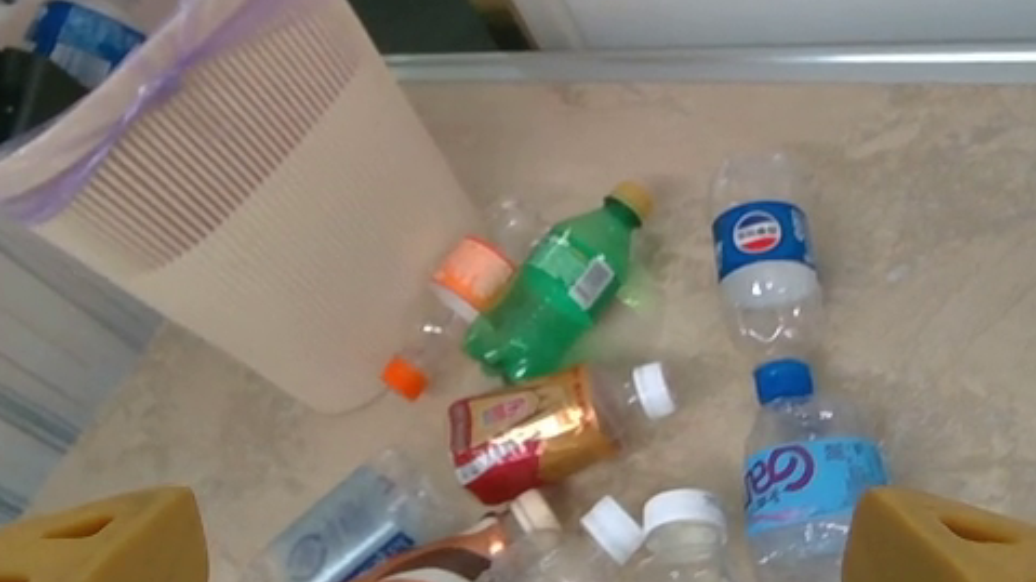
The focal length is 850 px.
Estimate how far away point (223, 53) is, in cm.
45.0
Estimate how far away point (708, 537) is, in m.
0.414
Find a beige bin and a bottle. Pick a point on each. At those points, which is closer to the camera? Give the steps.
Beige bin: pixel (251, 176), depth: about 47.9 cm
Bottle: pixel (569, 280), depth: about 53.9 cm
Compare the depths: 47.9 < 53.9
Closer: beige bin
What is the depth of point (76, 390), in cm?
81.9
